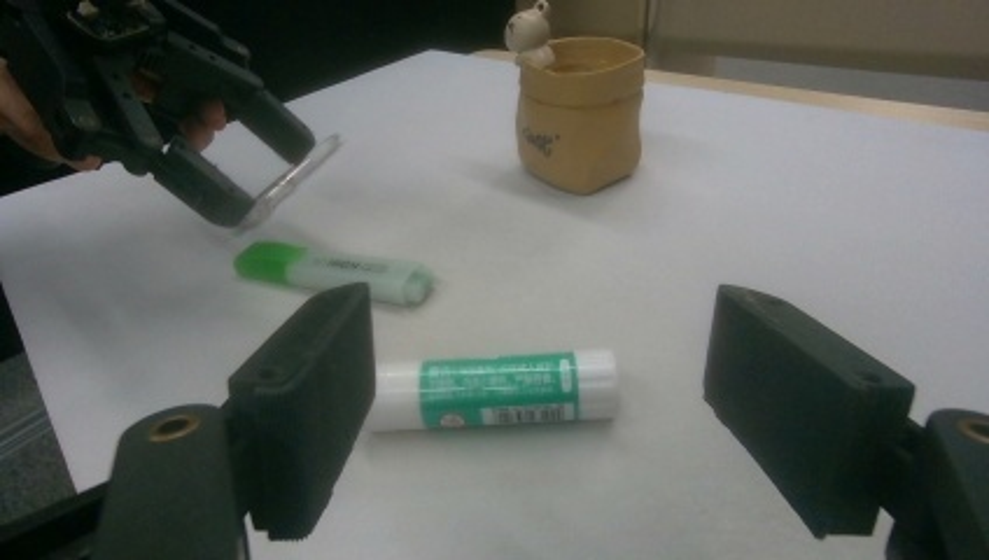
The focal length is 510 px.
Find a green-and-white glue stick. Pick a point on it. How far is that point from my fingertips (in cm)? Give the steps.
Where the fingertips would meet: pixel (533, 319), depth ≈ 11.2 cm
Green-and-white glue stick: pixel (491, 390), depth ≈ 18.2 cm
Ahead = object depth - fingertip depth = 18.2 - 11.2 = 7.0 cm
Right of the fingertips ≈ -0.9 cm
Down from the fingertips ≈ 3.1 cm
Distance = sqrt(ahead^2 + right^2 + down^2) = sqrt(7.0^2 + (-0.9)^2 + 3.1^2) = 7.7 cm
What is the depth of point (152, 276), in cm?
30.7
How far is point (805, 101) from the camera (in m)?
0.457
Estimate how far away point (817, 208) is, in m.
0.289
